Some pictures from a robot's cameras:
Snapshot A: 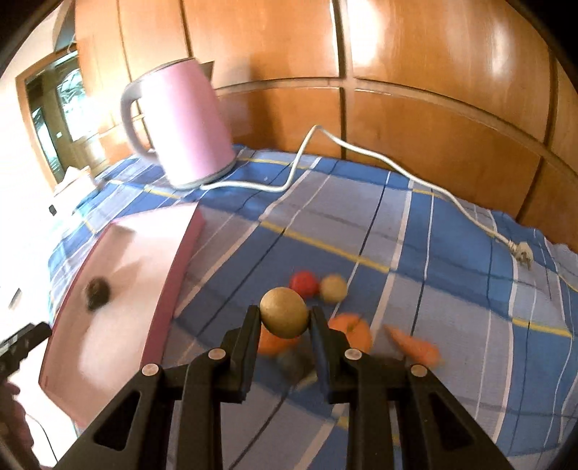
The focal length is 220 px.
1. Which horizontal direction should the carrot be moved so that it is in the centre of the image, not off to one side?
Left
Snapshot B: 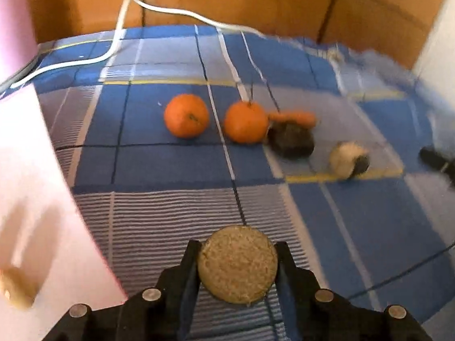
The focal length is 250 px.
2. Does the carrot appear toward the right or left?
Right
